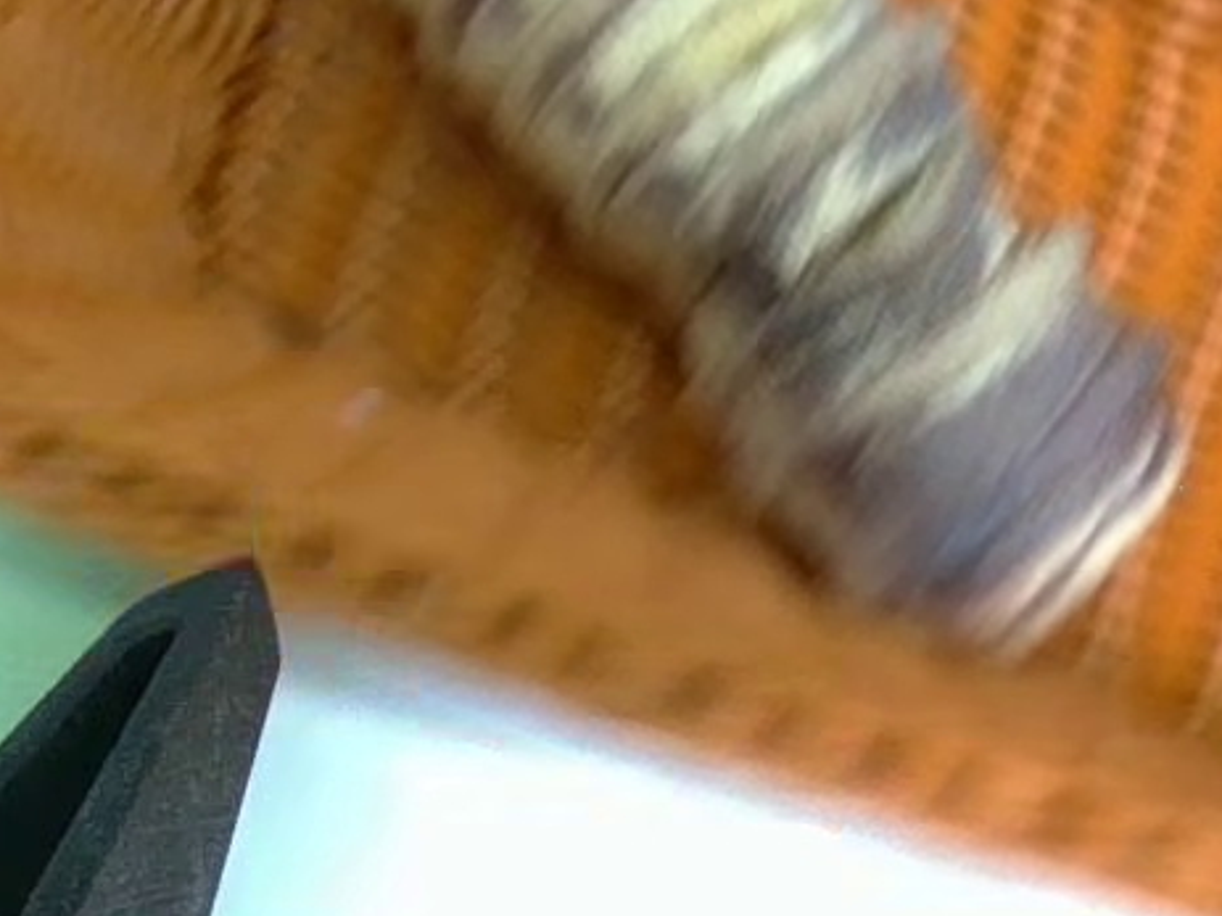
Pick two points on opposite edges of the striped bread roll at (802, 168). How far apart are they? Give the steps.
True span ~ 5.7 cm
Opposite edges: (643, 285), (948, 63)
Apparent span = sqrt((948 - 643)**2 + (285 - 63)**2) = 377 px
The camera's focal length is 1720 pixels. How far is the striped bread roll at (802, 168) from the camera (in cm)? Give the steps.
Distance from the camera = focal length * true span / apparent span = 1720 * 5.7 / 377 = 26.0 cm
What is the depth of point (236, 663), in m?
0.111
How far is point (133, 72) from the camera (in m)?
0.254
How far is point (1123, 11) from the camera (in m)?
0.313
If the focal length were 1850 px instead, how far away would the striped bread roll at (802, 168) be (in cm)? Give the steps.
Distance from the camera = focal length * true span / apparent span = 1850 * 5.7 / 377 = 28.0 cm
